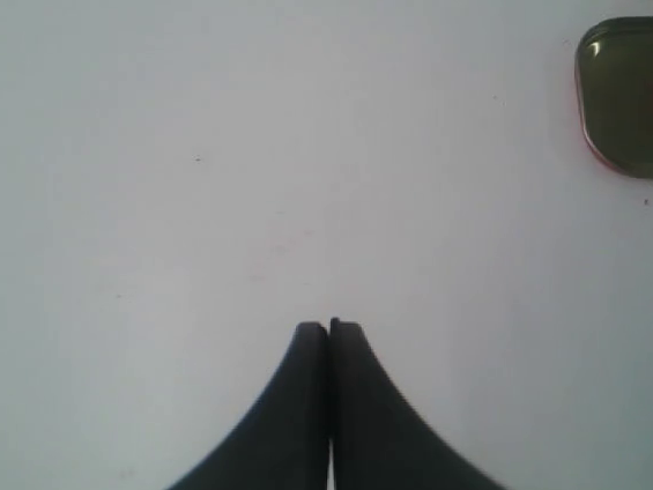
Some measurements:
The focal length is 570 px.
(1) I want to know how far the point at (355, 157) is from the camera. Reply in plain English.
Solution: Depth: 28.5 cm.
(2) I need to know if the point at (131, 439) is closer than 40 cm to the camera.
Solution: Yes.
(3) Estimate, in the real 3D scene, the distance from the point at (375, 447) to the point at (131, 439). Reply in plain English.
Solution: About 21.4 cm.
